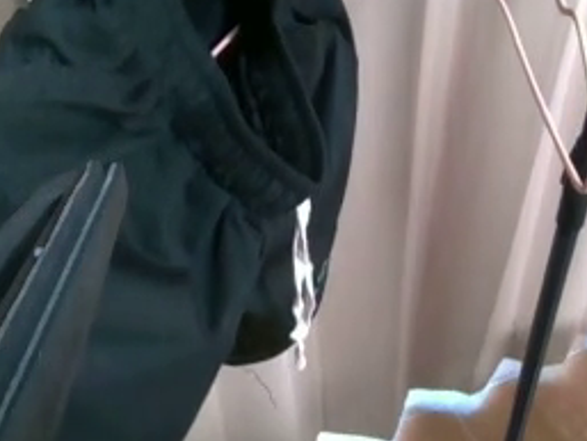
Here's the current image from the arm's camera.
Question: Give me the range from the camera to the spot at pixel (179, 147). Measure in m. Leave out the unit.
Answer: 0.416

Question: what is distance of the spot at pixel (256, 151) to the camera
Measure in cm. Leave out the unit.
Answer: 42.5

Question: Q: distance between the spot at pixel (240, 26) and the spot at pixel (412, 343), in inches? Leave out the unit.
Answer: 32.1

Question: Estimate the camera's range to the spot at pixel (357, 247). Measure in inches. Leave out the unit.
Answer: 41.8

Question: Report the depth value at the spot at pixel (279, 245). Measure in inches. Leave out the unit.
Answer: 20.0

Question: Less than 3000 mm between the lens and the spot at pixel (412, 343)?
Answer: Yes

